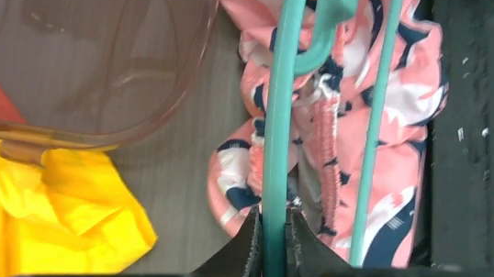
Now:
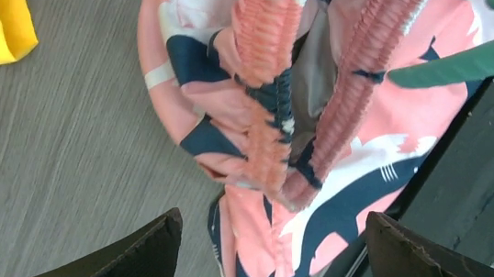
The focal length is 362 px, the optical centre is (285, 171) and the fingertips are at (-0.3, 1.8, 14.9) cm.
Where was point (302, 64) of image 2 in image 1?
[301, 179]
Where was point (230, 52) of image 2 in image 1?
[255, 181]
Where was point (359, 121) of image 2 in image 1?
[338, 188]
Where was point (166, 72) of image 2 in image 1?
[232, 212]
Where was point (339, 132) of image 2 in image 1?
[332, 199]
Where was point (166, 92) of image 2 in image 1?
[234, 221]
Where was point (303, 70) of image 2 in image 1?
[303, 181]
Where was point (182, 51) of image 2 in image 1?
[234, 195]
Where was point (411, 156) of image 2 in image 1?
[403, 205]
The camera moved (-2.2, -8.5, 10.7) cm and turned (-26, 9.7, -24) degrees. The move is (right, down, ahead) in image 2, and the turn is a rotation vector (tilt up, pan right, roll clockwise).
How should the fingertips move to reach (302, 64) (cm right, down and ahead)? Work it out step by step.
Same point in image 1: (301, 179)
Lens distortion: small
Corrected for the turn = (301, 179) rotated by (26, -9.7, 24) degrees = (271, 2)
Shift in y = 2 - 64 = -62 px
Pixels from centre = 2 - 171 = -169 px
Depth = (focal length * move down - pixels from centre * move ahead) / shift = (362 * (-8.5) - (-169) * 10.7) / (-62) = (-3077 - (-1808.3)) / (-62) = -1268.7 / (-62) = 20.5 cm
Right of the camera = (x - centre x) * depth / focal length = (302 - 285) * 20.5 / 362 = 1.0 cm
Down from the camera = (y - centre y) * depth / focal length = (64 - 171) * 20.5 / 362 = -6.1 cm
Offset = (right, down, depth) - fingertips = (1.0, -6.1, 20.5) - (-0.3, 1.8, 14.9) = (1.3, -7.9, 5.6) cm
Between the fingers? no
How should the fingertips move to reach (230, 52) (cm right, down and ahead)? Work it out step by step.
Same point in image 1: (255, 181)
Lens distortion: small
Corrected for the turn = (255, 181) rotated by (26, -9.7, 24) degrees = (222, -21)
Shift in y = -21 - 52 = -73 px
Pixels from centre = -21 - 171 = -192 px
Depth = (focal length * move down - pixels from centre * move ahead) / shift = (362 * (-8.5) - (-192) * 10.7) / (-73) = (-3077 - (-2054.4)) / (-73) = -1022.6 / (-73) = 14.0 cm
Right of the camera = (x - centre x) * depth / focal length = (230 - 285) * 14.0 / 362 = -2.1 cm
Down from the camera = (y - centre y) * depth / focal length = (52 - 171) * 14.0 / 362 = -4.6 cm
Offset = (right, down, depth) - fingertips = (-2.1, -4.6, 14.0) - (-0.3, 1.8, 14.9) = (-1.8, -6.4, -0.9) cm
Between the fingers? no
